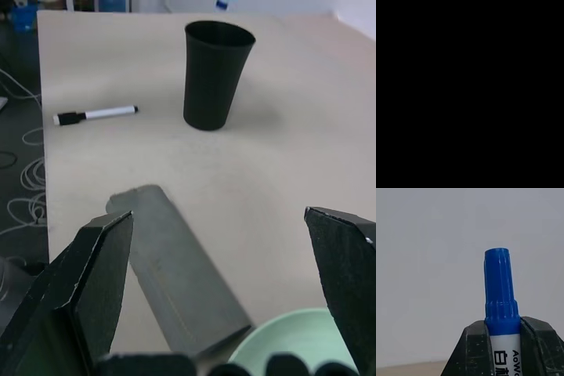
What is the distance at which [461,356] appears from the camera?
0.071 metres

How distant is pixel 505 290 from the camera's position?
3.79 inches

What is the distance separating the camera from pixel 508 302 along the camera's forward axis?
9.4cm

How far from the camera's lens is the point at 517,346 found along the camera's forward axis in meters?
0.090

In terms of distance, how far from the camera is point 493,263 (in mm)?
100

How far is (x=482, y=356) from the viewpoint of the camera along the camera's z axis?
0.070 metres

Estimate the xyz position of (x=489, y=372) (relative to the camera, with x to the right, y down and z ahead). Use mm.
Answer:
(5, 22, 64)

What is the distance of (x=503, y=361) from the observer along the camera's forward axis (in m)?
0.088

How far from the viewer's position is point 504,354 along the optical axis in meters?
0.089

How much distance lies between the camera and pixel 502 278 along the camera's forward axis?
98 millimetres

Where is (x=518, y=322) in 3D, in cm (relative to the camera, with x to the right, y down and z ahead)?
(1.6, 1.4, 9.2)
